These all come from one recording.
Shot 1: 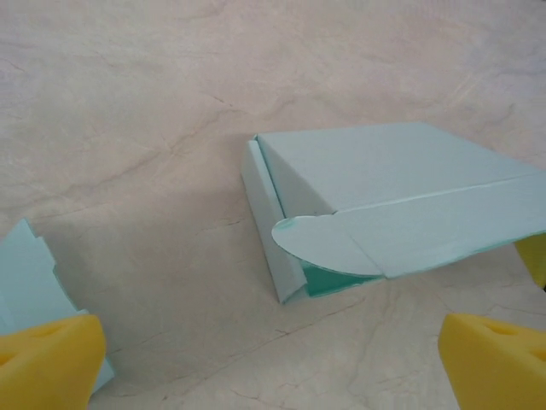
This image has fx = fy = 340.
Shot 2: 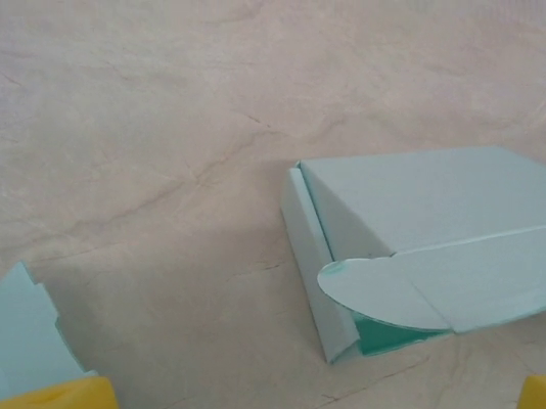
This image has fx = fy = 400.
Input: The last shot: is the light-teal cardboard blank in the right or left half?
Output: left
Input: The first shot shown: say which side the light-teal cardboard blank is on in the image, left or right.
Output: left
